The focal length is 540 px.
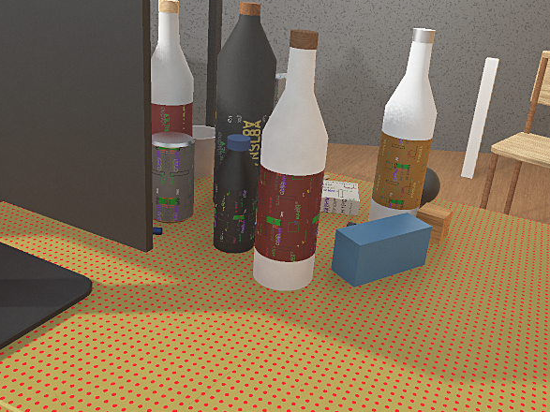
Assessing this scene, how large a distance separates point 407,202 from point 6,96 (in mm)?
548

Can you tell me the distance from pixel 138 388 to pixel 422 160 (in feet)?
1.628

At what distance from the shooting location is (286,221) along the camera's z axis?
0.618 metres

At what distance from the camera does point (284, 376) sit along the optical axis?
52.1cm

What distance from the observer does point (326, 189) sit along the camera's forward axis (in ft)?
2.933

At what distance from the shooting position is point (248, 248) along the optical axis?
0.739 metres

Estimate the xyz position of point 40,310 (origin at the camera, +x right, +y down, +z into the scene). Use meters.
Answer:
(-0.241, 0.107, 0.577)

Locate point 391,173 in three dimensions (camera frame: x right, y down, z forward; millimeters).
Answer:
(173, -48, 789)

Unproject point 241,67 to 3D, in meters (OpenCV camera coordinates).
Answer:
(-0.048, -0.196, 0.762)

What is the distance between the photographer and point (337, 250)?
68.9cm

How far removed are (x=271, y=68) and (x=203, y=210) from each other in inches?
9.53

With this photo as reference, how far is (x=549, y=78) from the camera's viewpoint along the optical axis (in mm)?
2384

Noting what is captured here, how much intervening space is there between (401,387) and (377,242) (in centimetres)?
19.5

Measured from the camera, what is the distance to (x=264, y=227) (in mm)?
634

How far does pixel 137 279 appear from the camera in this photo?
65.9 cm

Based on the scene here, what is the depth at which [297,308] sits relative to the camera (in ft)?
2.048
